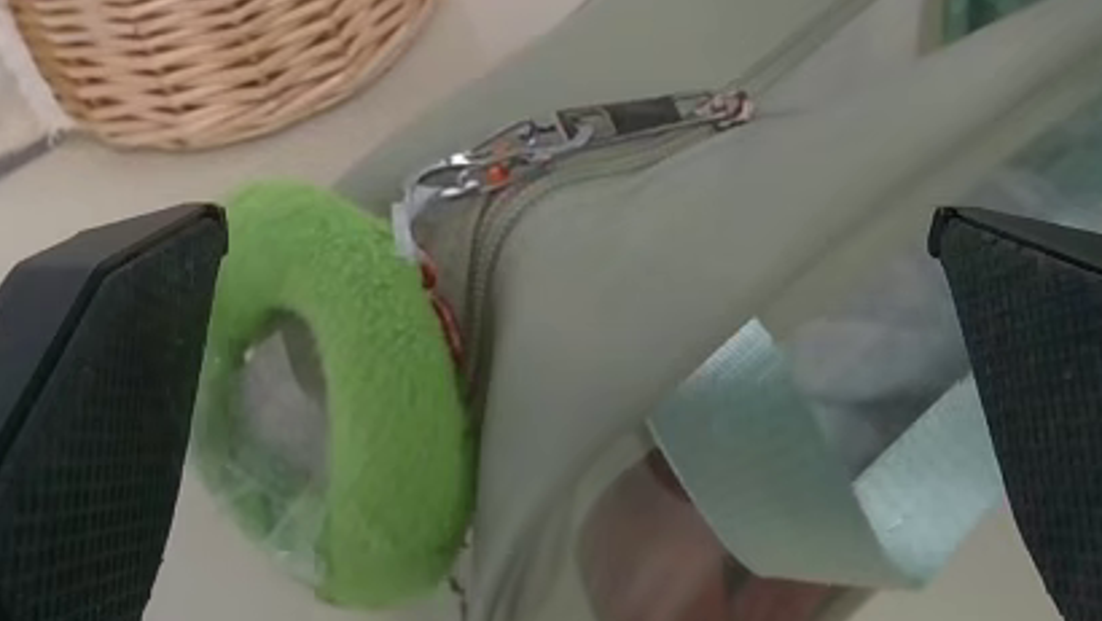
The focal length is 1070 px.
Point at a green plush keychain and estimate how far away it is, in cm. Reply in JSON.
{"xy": [345, 388], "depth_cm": 15.1}
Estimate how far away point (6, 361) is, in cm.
6.8
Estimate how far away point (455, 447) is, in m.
0.155
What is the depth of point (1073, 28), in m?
0.192
